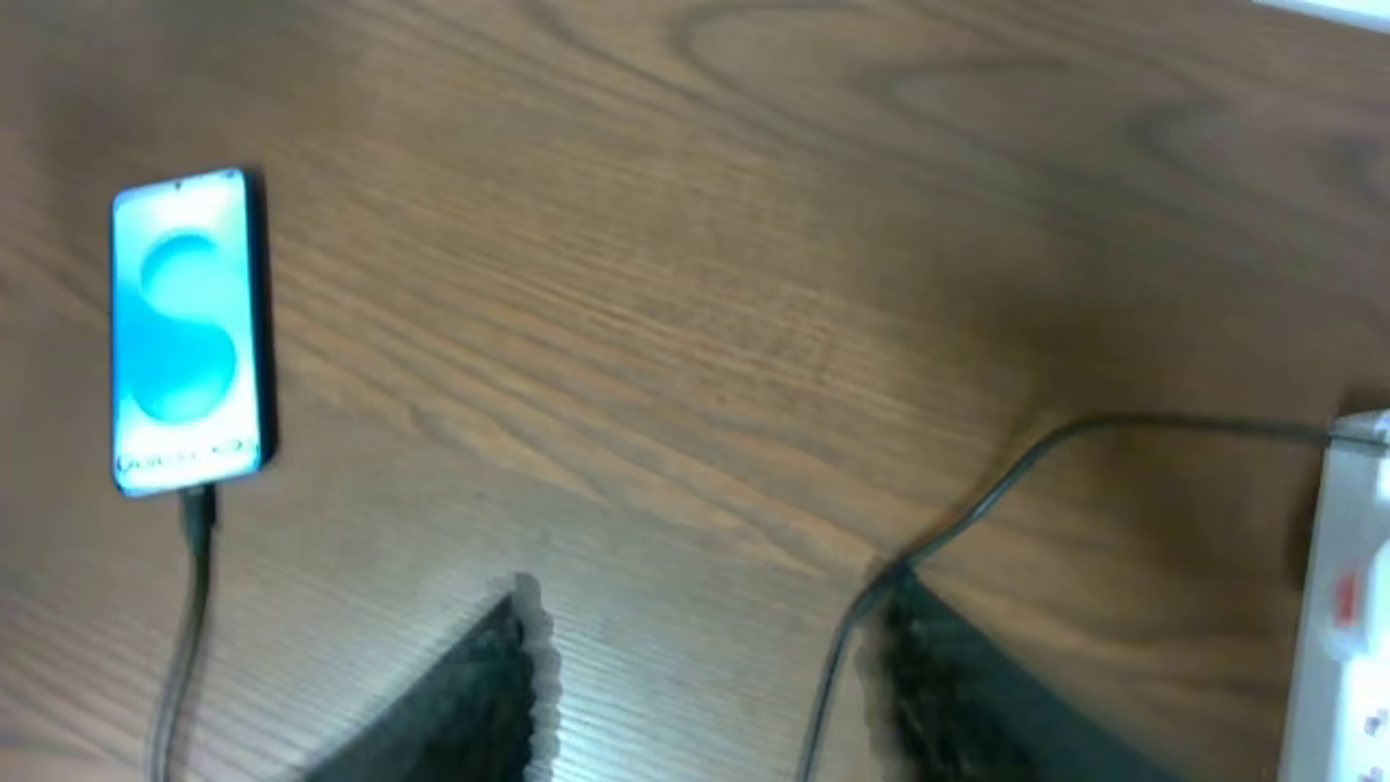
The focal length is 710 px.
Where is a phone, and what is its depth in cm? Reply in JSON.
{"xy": [190, 248], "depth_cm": 35.1}
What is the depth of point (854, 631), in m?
0.307
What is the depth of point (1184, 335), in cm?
32.6
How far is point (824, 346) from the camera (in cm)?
33.4
